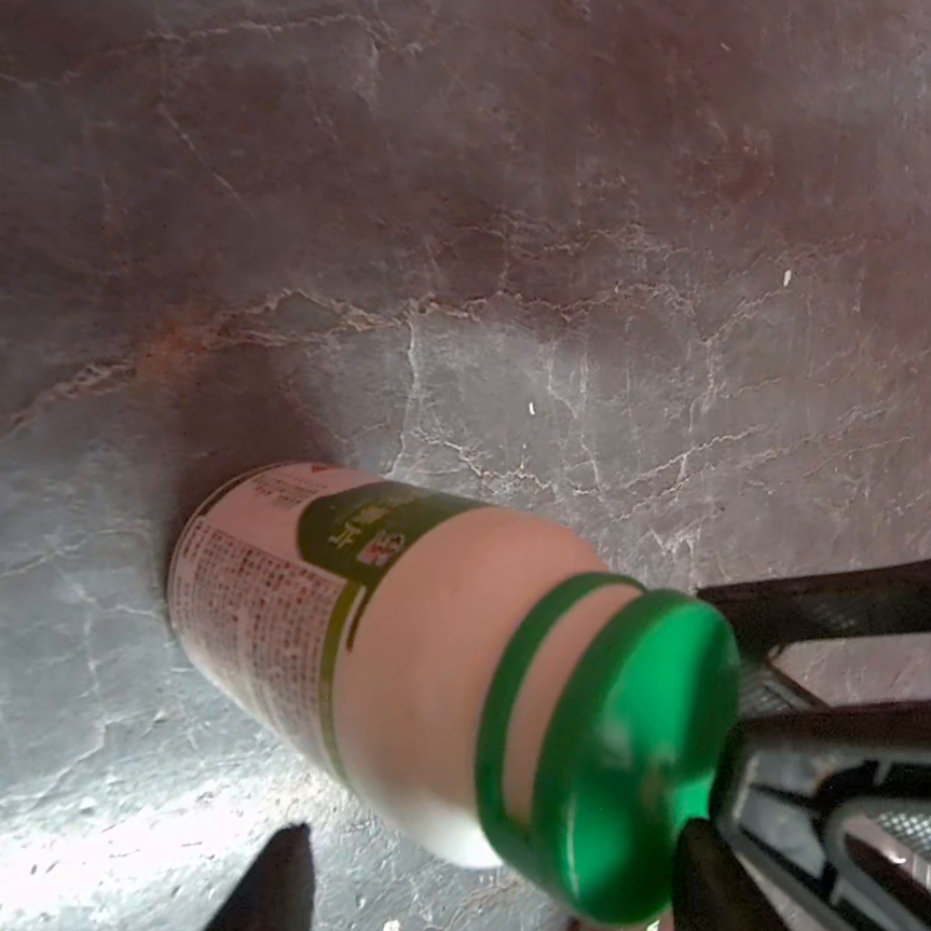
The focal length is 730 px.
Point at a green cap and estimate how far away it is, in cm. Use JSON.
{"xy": [647, 702], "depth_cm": 8.8}
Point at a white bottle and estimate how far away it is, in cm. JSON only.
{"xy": [511, 693], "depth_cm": 9.1}
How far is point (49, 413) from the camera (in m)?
0.138
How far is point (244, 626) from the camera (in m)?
0.132
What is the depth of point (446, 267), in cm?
19.8
